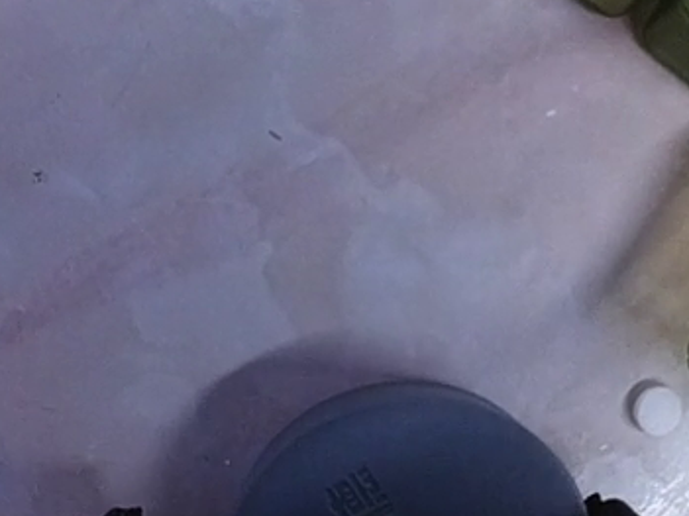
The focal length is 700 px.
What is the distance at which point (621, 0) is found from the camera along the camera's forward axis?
3.94 inches

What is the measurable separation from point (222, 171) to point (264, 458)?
45 mm

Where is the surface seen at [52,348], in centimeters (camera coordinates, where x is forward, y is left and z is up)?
(10.7, 4.8, -1.5)

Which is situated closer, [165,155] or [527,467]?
[527,467]

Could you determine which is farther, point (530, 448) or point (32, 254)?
point (32, 254)

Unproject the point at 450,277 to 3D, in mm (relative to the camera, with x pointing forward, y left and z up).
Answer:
(108, -17, -3)

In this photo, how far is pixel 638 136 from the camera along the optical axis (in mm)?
109

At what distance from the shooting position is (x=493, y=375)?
0.107 m

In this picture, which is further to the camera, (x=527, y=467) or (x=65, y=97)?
(x=65, y=97)

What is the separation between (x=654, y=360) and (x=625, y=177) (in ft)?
0.101

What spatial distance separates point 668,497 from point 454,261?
0.055m

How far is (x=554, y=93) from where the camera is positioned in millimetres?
110

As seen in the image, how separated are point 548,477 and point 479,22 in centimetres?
7.3

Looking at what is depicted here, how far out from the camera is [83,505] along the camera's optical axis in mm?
105

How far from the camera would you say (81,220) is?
10.9cm

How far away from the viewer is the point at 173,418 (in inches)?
4.18

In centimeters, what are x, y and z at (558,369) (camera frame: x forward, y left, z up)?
(10.7, -3.4, -1.8)

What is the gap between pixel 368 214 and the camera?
0.356 ft

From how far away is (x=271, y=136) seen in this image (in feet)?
0.359

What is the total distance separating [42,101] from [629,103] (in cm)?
10.1
